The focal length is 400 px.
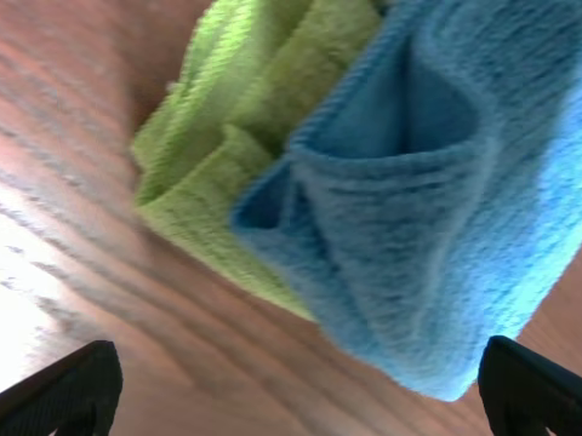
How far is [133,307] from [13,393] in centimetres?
9.3

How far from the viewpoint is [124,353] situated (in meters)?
0.163

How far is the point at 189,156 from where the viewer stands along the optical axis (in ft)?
0.379

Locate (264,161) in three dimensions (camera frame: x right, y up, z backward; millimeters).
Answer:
(-8, 16, -115)

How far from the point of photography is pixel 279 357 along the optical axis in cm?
19.2

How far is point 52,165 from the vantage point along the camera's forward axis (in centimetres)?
13.7

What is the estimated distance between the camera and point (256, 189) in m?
0.110

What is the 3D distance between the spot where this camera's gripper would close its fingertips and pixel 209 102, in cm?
7.4

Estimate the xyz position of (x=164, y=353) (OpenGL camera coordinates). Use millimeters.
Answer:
(-55, -59, -170)

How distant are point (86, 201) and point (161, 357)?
0.074 meters

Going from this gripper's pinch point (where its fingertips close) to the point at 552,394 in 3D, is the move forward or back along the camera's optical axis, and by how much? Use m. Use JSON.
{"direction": "back", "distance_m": 0.031}

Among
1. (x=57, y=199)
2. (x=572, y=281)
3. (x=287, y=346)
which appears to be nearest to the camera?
(x=57, y=199)

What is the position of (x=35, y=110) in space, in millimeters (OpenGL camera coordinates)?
(-86, 36, -131)

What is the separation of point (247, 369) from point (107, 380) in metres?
0.104

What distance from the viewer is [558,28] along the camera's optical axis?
110mm

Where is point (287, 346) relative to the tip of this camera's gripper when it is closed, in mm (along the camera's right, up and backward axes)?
(-1, -29, -97)

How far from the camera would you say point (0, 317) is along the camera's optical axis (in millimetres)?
143

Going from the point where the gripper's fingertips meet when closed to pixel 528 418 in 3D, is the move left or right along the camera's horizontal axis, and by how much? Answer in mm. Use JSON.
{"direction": "right", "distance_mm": 44}

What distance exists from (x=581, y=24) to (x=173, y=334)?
0.180 m

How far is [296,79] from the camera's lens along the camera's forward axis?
116 millimetres

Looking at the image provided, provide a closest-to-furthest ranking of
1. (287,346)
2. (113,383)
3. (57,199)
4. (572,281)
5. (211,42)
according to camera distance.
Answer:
(113,383)
(211,42)
(57,199)
(287,346)
(572,281)

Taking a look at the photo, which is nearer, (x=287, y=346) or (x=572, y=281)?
(x=287, y=346)

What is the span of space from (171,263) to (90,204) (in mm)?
38

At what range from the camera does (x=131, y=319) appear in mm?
161

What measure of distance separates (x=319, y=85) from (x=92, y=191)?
90mm

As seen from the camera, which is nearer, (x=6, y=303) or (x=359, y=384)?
(x=6, y=303)

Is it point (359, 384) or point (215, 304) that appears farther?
point (359, 384)
